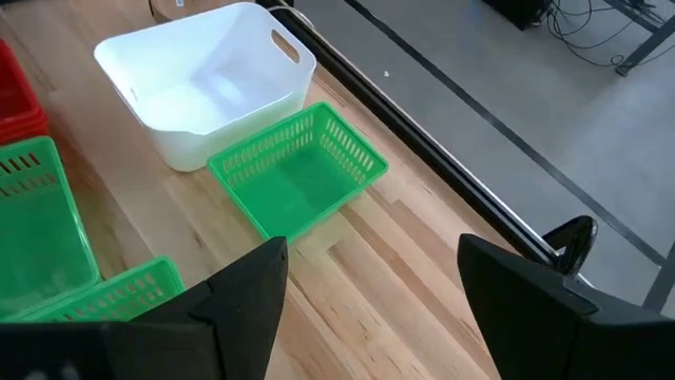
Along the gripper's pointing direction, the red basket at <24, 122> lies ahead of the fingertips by 20 cm.
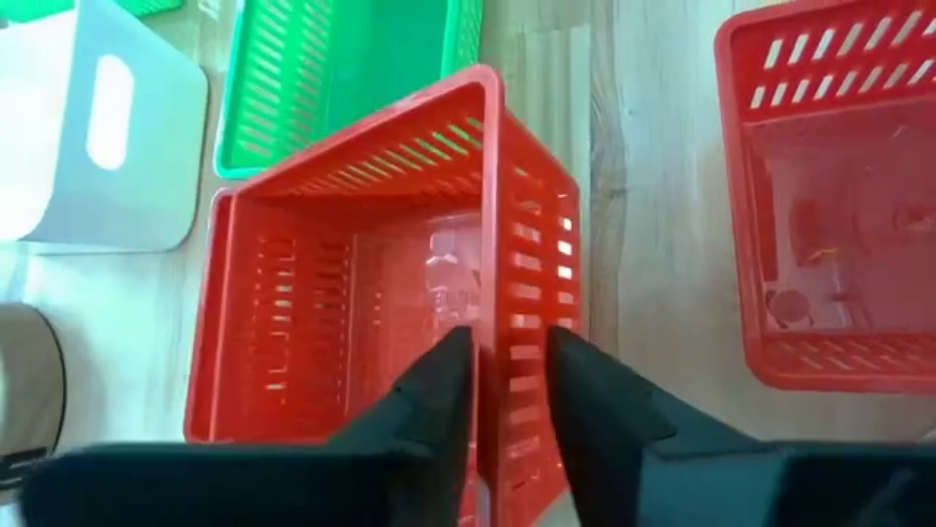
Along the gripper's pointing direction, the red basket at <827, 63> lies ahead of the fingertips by 9 cm.
